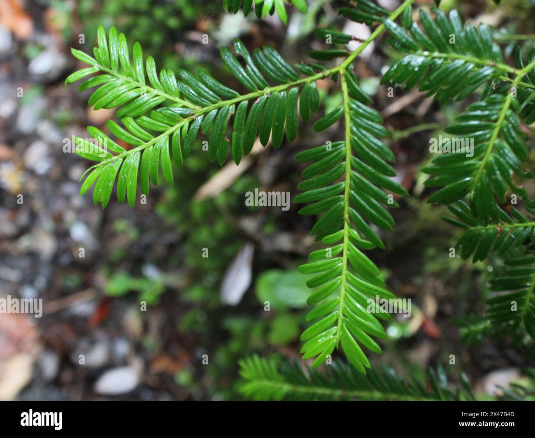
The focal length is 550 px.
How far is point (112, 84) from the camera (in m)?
0.197
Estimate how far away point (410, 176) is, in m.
0.339
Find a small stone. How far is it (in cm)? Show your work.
Location: (117, 381)
Edges: (93, 389), (137, 375)
Size in the image = √((137 − 93)² + (389 − 375)²) = 46 px
Real size ≈ 3.5 cm
Depth = focal length × real size ÷ size in the image = 550 × 3.5 ÷ 46 = 41.8 cm
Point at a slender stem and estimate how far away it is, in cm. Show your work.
Location: (347, 201)
Edges: (338, 340), (344, 70)
Size in the image = √((344 − 338)² + (340 − 70)²) = 270 px
Real size ≈ 9.6 cm
Depth = focal length × real size ÷ size in the image = 550 × 9.6 ÷ 270 = 19.6 cm
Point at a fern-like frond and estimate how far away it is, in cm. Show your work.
Location: (348, 229)
Edges: (352, 364), (354, 77)
Size in the image = √((354 − 352)² + (364 − 77)²) = 287 px
Real size ≈ 10.2 cm
Depth = focal length × real size ÷ size in the image = 550 × 10.2 ÷ 287 = 19.5 cm
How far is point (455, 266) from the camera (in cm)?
33.7
